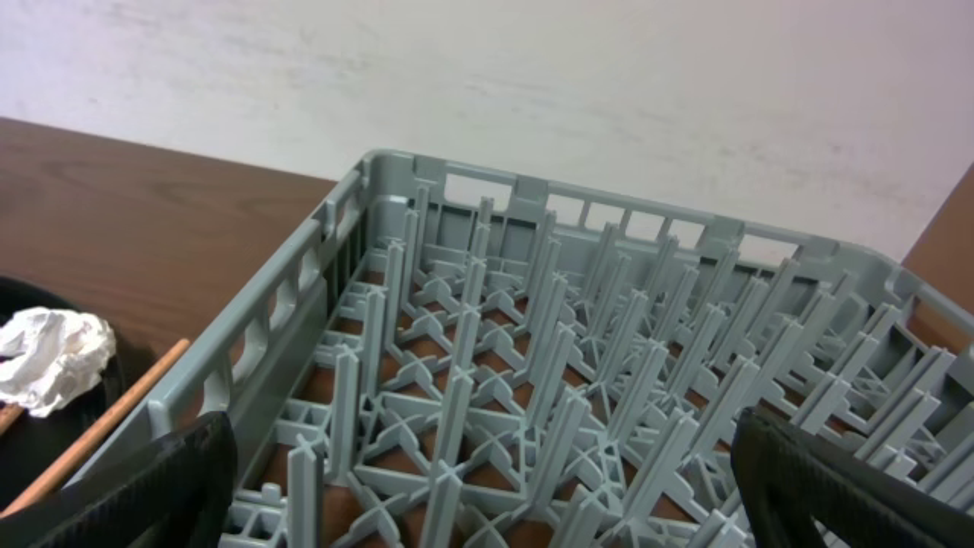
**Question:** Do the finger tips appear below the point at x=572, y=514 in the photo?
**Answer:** No

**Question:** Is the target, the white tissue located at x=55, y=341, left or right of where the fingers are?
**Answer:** Left

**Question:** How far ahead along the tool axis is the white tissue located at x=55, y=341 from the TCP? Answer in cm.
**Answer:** 15.0 centimetres

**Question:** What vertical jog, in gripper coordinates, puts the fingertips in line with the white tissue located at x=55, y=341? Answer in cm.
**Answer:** Down: 7.2 centimetres

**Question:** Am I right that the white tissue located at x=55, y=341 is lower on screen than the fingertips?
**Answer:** No

